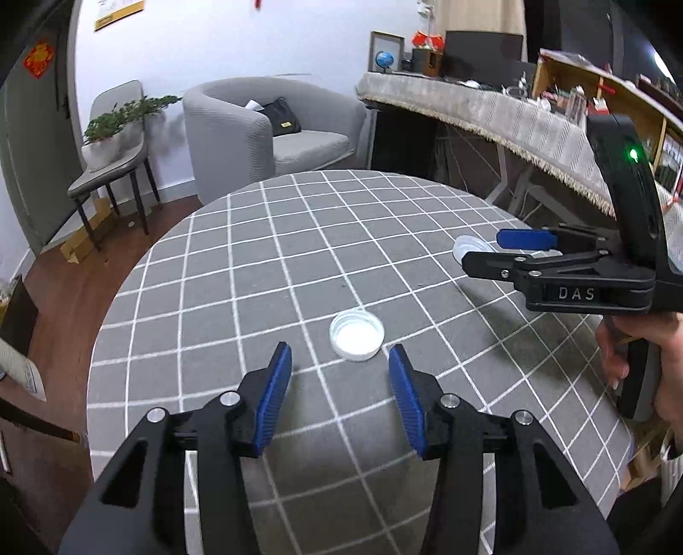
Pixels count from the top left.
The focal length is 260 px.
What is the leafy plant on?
The leafy plant is on a grey chair against the wall.

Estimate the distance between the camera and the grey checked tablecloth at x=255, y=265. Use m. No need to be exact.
around 0.20m

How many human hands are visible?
One hand.

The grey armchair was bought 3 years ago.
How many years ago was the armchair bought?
The armchair was bought 3 years ago.

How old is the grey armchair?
Can't tell from the photo.

